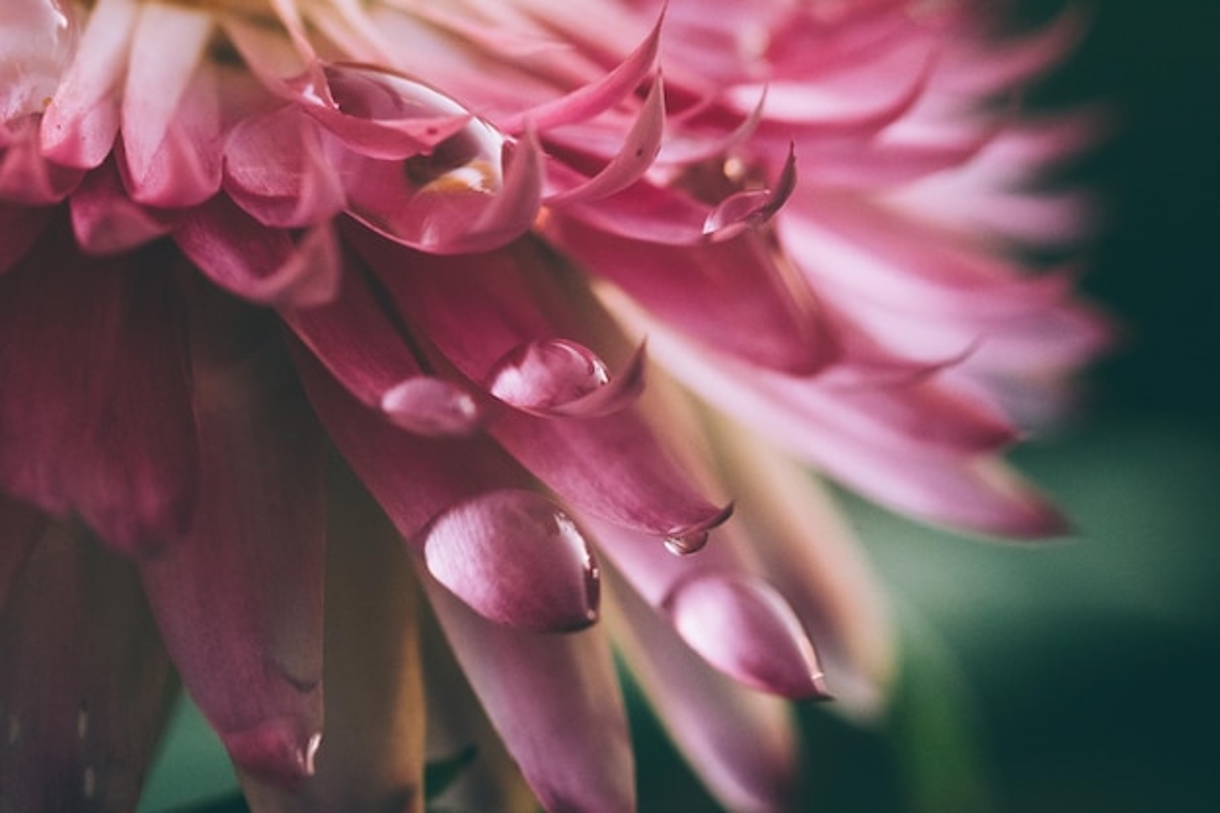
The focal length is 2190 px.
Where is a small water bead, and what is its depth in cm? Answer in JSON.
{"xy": [546, 375], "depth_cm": 7.4}
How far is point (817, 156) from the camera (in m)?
0.096
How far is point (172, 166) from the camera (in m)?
0.076
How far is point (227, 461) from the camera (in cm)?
7.8
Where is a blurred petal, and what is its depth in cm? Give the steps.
Location: (250, 556)
Opposite edges: (234, 307), (258, 774)
Size in pixels = √((258 − 234)² + (774 − 307)²) = 468 px
Physical size ≈ 1.6 cm
Depth = focal length × physical size / size in pixels = 2190 × 1.6 / 468 = 7.5 cm
